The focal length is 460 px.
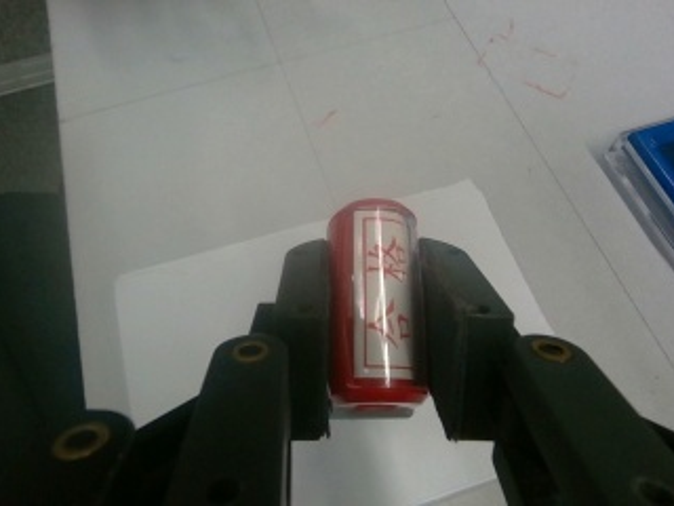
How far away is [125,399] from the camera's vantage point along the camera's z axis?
6.25 inches

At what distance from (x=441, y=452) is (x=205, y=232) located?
11.9 centimetres

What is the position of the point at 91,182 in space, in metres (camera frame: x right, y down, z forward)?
(-0.106, -0.030, 0.195)

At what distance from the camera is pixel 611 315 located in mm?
168

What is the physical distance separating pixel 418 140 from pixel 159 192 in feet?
0.373

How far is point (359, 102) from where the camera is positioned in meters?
0.210

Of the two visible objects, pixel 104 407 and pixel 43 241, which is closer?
pixel 104 407

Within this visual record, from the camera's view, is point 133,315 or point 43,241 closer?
point 133,315

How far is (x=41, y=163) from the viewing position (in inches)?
39.97

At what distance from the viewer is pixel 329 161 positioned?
19.8 centimetres

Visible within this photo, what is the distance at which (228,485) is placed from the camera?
4.8 centimetres

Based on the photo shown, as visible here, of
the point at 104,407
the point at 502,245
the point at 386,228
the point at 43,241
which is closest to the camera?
the point at 386,228

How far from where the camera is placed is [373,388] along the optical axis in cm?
8.4

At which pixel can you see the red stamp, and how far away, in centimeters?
[378, 302], 9.0 centimeters

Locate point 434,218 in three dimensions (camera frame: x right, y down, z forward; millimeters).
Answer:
(39, -14, 184)

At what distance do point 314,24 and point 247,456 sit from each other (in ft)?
0.746

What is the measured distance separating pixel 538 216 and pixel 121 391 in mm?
172

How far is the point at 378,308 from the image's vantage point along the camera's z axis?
9.0 centimetres
